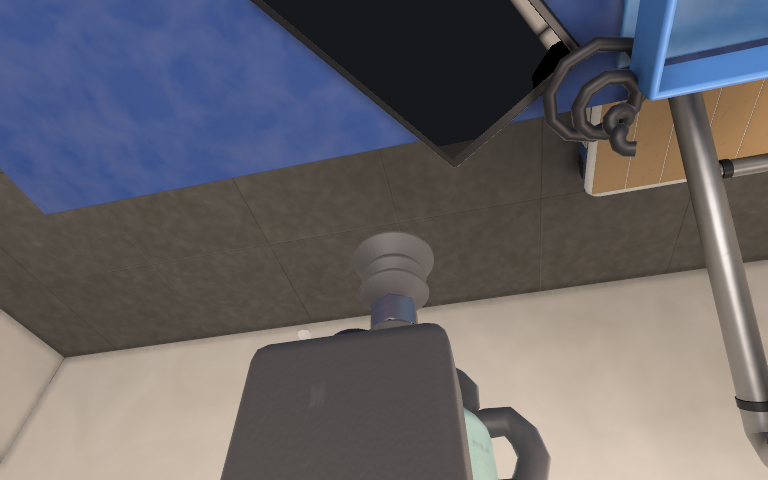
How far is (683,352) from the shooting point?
1.52 meters

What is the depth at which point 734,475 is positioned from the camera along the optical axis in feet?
4.06

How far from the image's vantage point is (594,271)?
1.75 m

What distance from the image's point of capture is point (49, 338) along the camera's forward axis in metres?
2.07

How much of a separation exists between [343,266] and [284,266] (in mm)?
234

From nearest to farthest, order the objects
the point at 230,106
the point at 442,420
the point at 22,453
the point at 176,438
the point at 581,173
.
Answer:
the point at 442,420 → the point at 230,106 → the point at 581,173 → the point at 176,438 → the point at 22,453

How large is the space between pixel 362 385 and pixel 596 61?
490mm

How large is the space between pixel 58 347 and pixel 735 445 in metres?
2.75

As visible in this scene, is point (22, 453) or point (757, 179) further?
point (22, 453)

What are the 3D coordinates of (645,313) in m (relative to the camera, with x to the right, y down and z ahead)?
(0.989, 0.278, 1.657)

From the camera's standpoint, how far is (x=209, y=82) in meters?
0.46

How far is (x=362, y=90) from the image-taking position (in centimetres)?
46.1

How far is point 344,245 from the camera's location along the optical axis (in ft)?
5.44

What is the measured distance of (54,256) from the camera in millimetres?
1701

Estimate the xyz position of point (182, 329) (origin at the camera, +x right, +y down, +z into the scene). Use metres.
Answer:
(-0.931, 0.414, 2.024)

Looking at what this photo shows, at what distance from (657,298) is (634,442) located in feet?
1.95

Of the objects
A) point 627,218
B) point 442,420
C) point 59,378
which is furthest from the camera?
point 59,378

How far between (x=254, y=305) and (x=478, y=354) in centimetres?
96.5

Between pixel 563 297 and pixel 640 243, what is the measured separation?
350mm

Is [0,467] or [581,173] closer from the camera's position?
[581,173]

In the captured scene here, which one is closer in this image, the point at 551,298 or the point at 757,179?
the point at 757,179

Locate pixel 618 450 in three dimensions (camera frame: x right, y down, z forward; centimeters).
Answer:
(72.1, 64.8, 134.8)

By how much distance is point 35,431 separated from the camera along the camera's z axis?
6.221 ft
